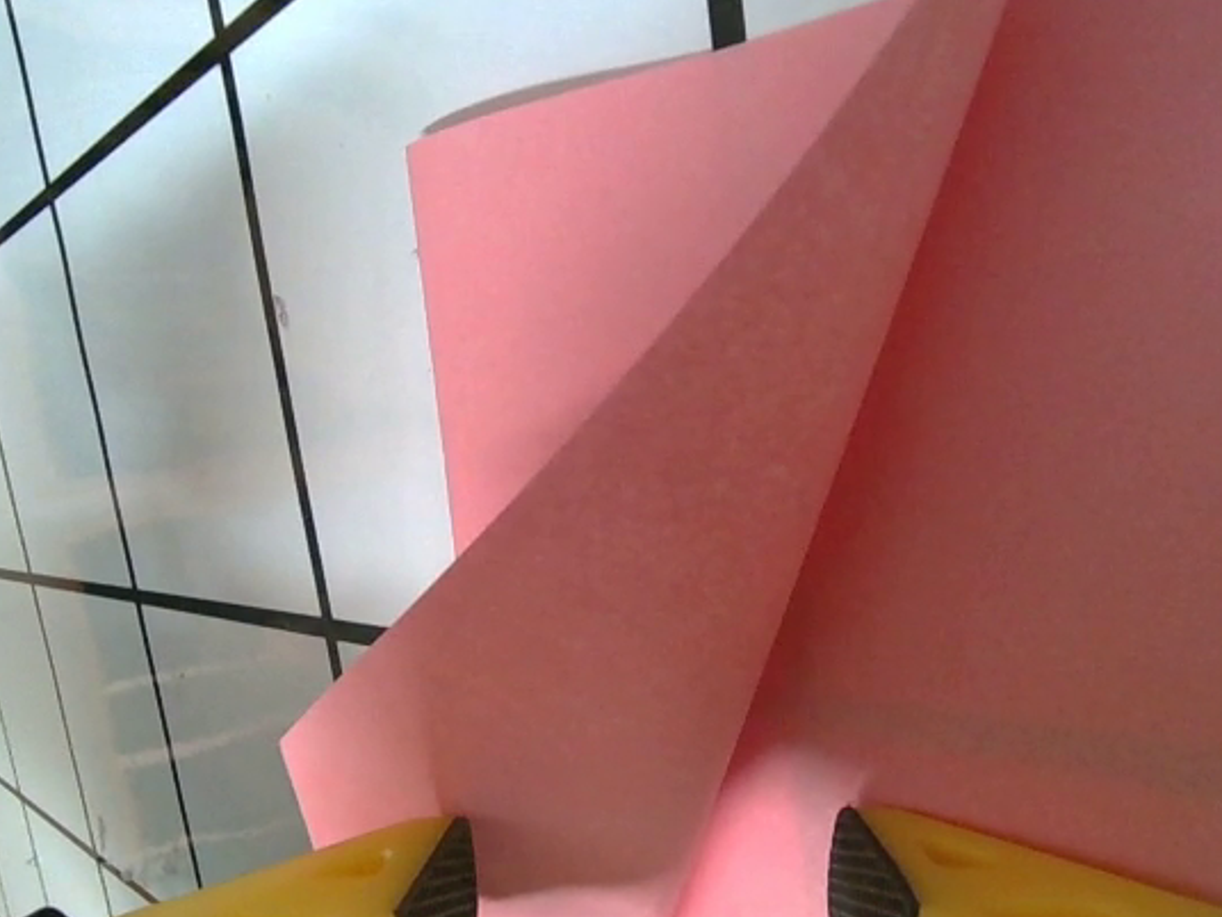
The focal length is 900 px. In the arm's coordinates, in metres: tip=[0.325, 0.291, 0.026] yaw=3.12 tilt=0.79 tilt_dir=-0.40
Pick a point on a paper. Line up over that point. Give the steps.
Paper: at (1024, 648)
Going straight down, the gripper lands at: (706, 828)
Gap right in the image ≈ 0.030 m
Gap up in the image ≈ 0.026 m
Image right, in the arm's axes = (cos(yaw), sin(yaw)) = (cos(3.12), sin(3.12)) = (-1.000, 0.022)
Image up, in the arm's axes = (-sin(yaw), cos(yaw)) = (-0.022, -1.000)
Move = gap right * image right + gap up * image up = 0.030 * (-1.000, 0.022) + 0.026 * (-0.022, -1.000) = (-0.031, -0.025) m
Target = tip + move = (0.325, 0.291) + (-0.031, -0.025) = (0.294, 0.266) m
Length of the move = sqrt((-0.031)^2 + (-0.025)^2) = 0.040 m
Already lined up (within 0.02 m)? 0.040 >= 0.02, so no
